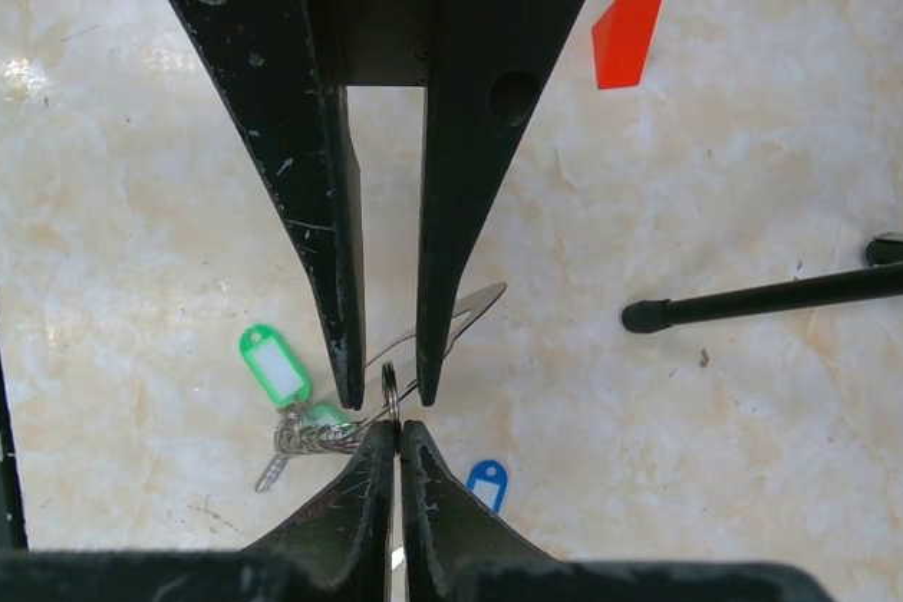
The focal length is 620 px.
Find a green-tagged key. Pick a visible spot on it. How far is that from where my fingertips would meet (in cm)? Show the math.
Where the fingertips would meet: at (400, 435), depth: about 14.9 cm
Green-tagged key: at (279, 372), depth: about 33.1 cm
Forward = object depth - fingertip depth = 33.1 - 14.9 = 18.2 cm
Right of the fingertips: about -6.9 cm
Down from the fingertips: about -0.8 cm
Straight-line distance = sqrt(forward^2 + right^2 + down^2) = sqrt(18.2^2 + (-6.9)^2 + (-0.8)^2) = 19.5 cm
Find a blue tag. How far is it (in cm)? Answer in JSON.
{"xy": [485, 480], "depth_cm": 34.6}
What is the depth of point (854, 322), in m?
0.374
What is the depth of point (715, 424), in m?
0.364
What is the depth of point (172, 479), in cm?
32.7
